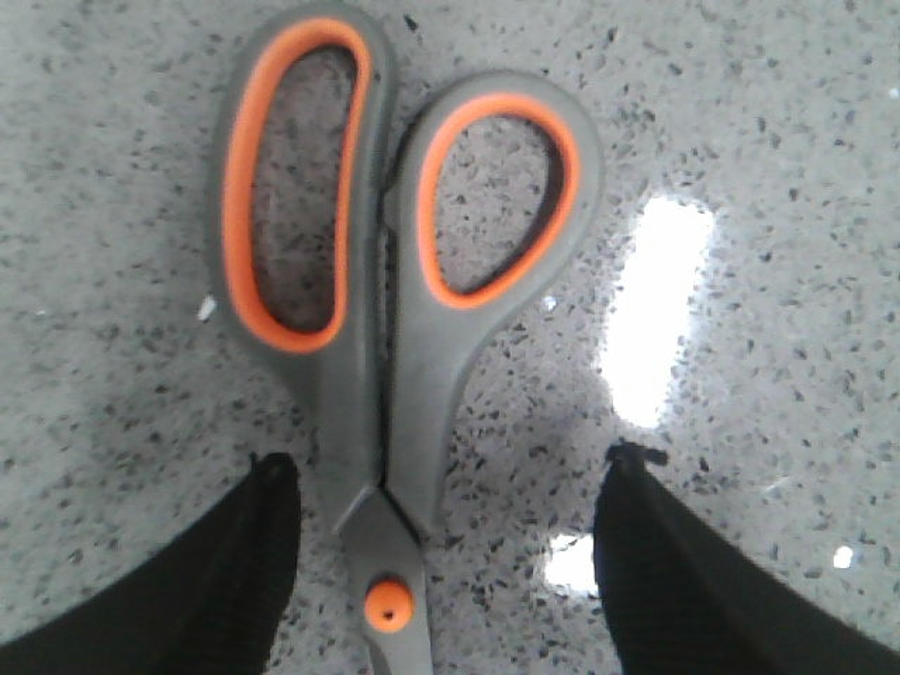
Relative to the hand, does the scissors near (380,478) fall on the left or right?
That's left.
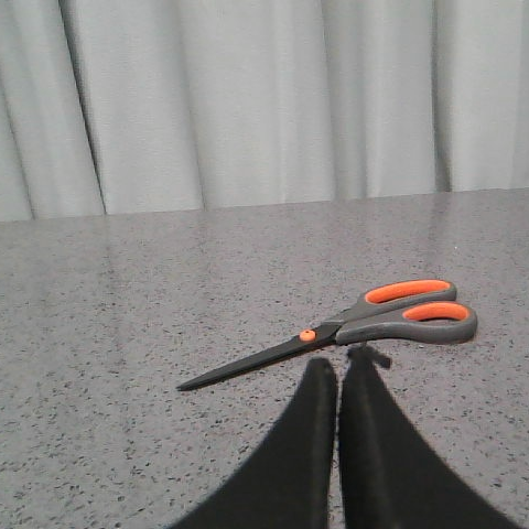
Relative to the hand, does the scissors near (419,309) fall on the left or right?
That's right.
